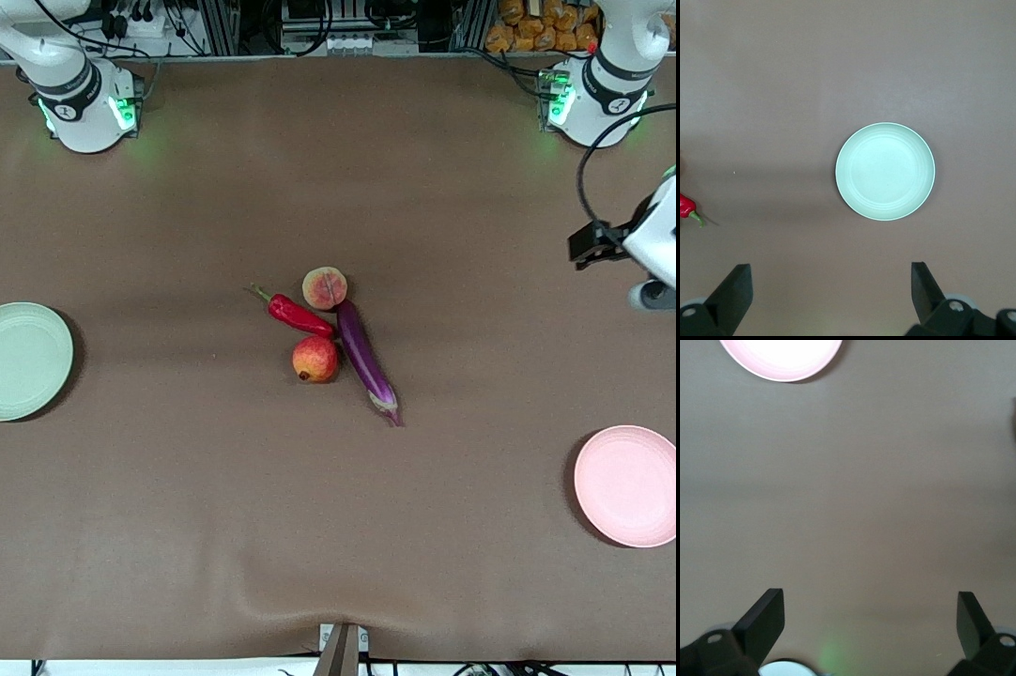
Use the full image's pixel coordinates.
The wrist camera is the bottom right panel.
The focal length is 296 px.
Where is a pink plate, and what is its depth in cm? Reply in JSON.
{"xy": [780, 342], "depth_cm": 44.7}
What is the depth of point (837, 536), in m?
0.56
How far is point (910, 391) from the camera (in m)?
0.48
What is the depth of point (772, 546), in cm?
56.4
